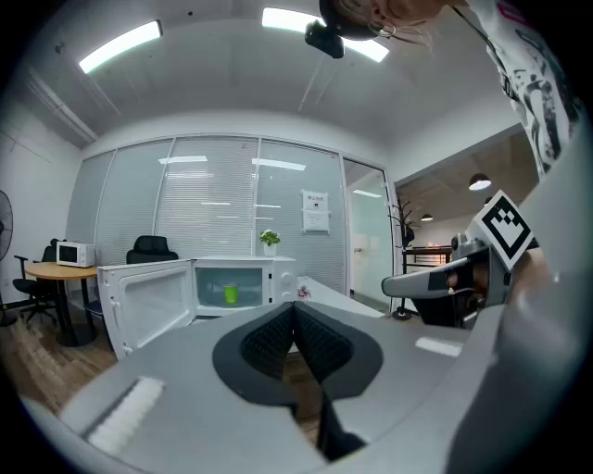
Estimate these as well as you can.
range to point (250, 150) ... 144.0 cm
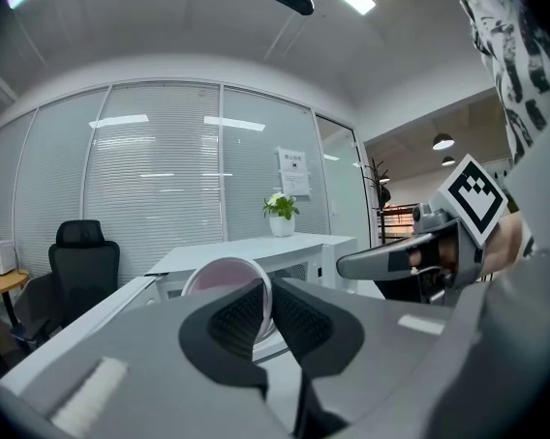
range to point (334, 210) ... 168.8 cm
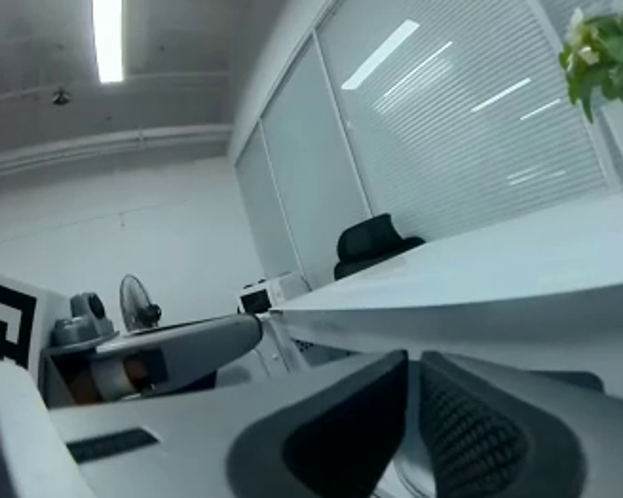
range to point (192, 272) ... 317.3 cm
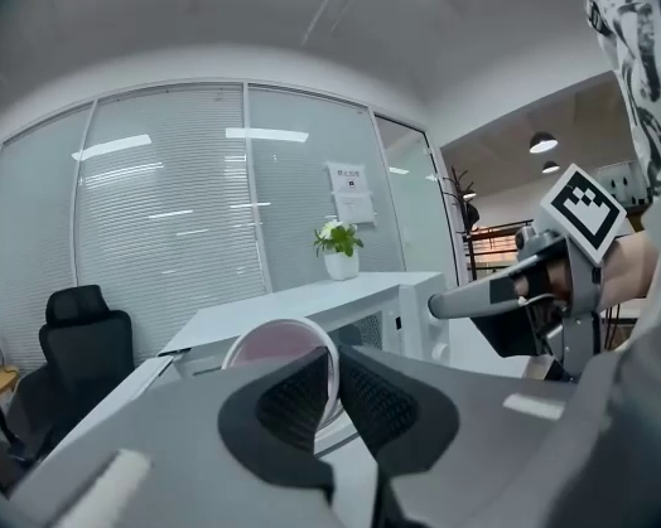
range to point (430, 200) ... 189.1 cm
